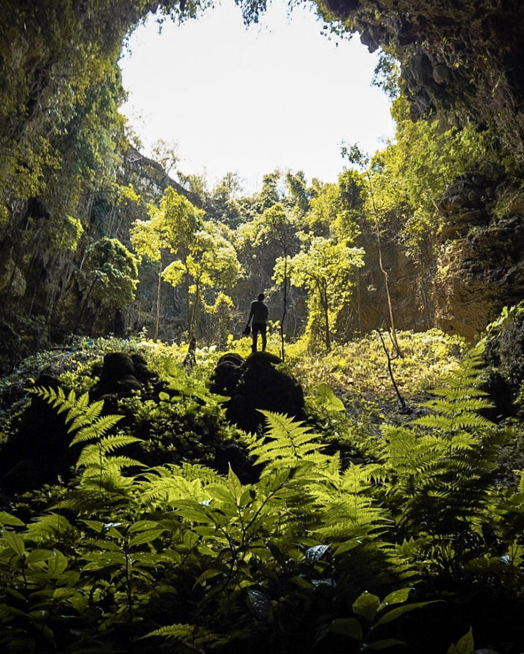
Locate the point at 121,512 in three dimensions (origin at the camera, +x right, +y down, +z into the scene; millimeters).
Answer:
(-722, 950, 2013)

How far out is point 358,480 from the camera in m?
1.84

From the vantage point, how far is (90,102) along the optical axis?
50.9ft

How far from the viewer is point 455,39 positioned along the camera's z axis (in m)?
10.2

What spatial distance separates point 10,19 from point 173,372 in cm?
894

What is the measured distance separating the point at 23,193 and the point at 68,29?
15.7ft

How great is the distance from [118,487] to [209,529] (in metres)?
0.61

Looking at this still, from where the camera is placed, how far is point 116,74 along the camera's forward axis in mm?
15105

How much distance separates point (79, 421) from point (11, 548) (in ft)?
2.16

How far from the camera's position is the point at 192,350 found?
13.1m

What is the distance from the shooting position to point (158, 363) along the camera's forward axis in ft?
25.2

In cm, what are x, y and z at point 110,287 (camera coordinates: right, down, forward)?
(-770, -203, 1928)

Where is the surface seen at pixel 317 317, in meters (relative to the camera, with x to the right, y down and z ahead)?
(2.96, -0.53, 20.45)

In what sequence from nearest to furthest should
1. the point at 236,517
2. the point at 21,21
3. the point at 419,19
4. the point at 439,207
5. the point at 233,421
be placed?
the point at 236,517, the point at 233,421, the point at 21,21, the point at 419,19, the point at 439,207

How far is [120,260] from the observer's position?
2002cm

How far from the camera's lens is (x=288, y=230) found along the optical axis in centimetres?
3275

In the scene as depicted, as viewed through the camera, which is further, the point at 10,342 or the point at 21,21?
the point at 10,342

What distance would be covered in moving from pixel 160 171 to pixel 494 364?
3237cm

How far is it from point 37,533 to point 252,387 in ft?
15.8

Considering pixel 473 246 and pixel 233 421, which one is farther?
pixel 473 246

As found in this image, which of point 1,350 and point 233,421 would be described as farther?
point 1,350

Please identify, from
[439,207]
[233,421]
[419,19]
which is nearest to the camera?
[233,421]

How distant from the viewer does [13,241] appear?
15.4 metres
